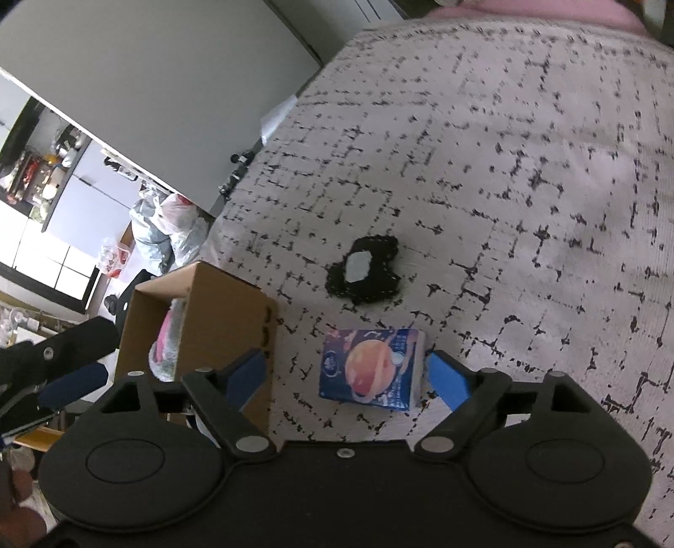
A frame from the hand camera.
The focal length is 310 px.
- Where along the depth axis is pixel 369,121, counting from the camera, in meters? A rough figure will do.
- 0.30 m.
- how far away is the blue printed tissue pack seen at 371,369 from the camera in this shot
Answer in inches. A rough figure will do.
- 7 in.
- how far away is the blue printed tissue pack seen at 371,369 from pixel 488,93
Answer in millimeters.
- 251 mm.
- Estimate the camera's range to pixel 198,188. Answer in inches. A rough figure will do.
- 45 in.
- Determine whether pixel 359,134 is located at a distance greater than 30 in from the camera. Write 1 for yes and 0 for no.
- 0
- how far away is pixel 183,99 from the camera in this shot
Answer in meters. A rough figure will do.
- 0.93 m.
